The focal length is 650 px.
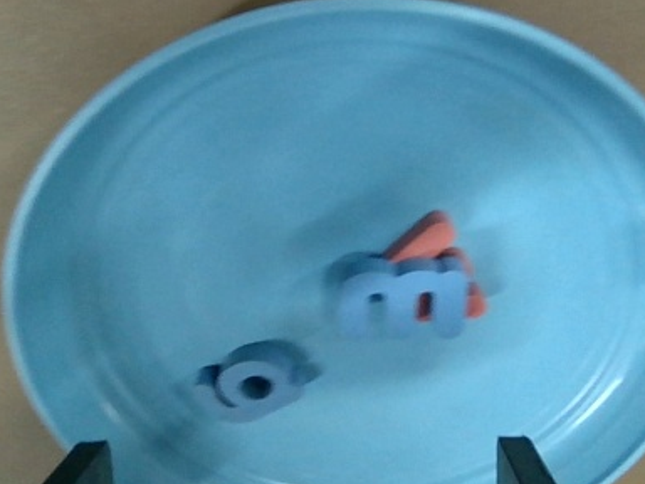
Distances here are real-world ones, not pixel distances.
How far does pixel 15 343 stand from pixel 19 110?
64mm

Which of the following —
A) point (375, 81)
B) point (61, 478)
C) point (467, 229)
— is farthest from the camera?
point (467, 229)

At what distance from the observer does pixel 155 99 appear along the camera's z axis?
16.1cm

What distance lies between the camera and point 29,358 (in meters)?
0.190

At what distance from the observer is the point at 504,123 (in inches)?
6.67

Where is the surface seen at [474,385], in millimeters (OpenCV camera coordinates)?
(51, 48, 217)

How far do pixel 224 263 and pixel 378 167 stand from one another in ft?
0.180

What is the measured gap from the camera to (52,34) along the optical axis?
16.6 cm

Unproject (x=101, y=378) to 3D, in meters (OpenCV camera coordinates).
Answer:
(-0.069, 0.043, 0.208)

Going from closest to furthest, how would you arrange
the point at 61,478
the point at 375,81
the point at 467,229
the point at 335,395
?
the point at 61,478, the point at 375,81, the point at 467,229, the point at 335,395

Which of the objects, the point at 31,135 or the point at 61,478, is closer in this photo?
the point at 61,478

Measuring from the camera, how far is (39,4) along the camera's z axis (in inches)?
6.39

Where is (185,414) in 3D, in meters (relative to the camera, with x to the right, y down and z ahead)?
(-0.046, 0.058, 0.224)

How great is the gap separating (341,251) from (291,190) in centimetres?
2.5

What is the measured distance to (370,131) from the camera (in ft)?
0.568

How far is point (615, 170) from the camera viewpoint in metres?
0.171

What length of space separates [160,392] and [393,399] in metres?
0.078

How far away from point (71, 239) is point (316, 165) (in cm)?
7.1

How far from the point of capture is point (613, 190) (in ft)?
0.576

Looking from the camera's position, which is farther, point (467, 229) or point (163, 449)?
point (163, 449)

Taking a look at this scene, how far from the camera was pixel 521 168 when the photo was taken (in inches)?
6.96

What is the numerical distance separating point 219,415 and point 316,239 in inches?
2.90

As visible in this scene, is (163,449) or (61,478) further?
(163,449)
